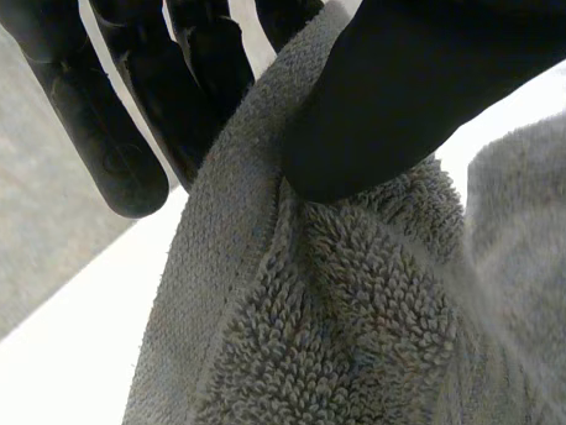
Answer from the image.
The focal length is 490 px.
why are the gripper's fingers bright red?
they're not red, the fingers are black.
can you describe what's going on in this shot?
a black robotic hand is holding a grey, looped-texture towel near its flat edge band. there's a bright white surface underneath, and a dull beige-grey area off to the left.
Is pixel 48,309 located more distant from the camera compared to the smooth tabletop at 20,404? (Y/N)
Y
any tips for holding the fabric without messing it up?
pinch it gently near the hem and lift slowly so the loops don't snag.
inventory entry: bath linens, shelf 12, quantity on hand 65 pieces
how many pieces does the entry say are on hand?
65 pieces
